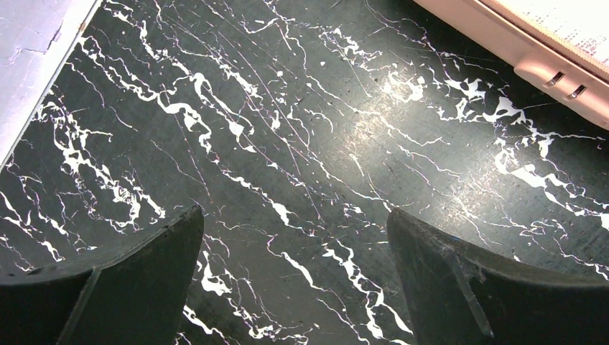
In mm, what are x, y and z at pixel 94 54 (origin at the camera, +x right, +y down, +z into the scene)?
(-268, -158, 403)

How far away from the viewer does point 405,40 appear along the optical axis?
1.037 feet

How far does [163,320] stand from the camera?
106 mm

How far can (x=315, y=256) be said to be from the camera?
13.61 inches

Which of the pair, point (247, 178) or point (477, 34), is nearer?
point (477, 34)

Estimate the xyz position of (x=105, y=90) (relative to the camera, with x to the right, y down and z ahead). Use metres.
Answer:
(-0.253, -0.111, 0.400)

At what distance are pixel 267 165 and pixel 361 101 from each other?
0.409 feet

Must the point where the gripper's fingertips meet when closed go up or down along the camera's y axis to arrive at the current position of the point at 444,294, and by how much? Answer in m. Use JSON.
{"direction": "down", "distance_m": 0.017}

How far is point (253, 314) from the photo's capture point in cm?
36.5

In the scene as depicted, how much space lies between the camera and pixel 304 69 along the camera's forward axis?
340 millimetres

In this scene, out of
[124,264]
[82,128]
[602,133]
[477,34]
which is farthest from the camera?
[82,128]

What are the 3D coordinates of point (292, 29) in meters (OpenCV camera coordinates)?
(-0.007, -0.162, 0.342)

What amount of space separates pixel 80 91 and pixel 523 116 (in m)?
0.523

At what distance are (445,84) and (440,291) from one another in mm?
270

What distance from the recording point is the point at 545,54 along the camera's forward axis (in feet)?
0.672

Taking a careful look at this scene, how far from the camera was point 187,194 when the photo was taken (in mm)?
378

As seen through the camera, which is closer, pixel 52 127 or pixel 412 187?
pixel 412 187

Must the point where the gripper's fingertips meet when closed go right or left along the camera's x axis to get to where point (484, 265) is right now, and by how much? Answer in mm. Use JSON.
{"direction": "right", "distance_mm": 49}

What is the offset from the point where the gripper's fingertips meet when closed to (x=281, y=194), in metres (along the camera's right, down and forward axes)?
(-0.017, 0.004, 0.202)

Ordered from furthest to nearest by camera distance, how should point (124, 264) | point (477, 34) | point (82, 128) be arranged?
point (82, 128) > point (477, 34) > point (124, 264)

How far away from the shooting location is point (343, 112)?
1.092ft

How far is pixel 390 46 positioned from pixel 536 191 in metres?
0.202

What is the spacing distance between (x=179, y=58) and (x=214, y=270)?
0.854 ft

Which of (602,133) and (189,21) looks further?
(189,21)

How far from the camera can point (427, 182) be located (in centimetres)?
31.6

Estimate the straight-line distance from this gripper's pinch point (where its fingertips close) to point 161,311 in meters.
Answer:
0.069

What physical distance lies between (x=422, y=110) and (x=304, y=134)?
0.408ft
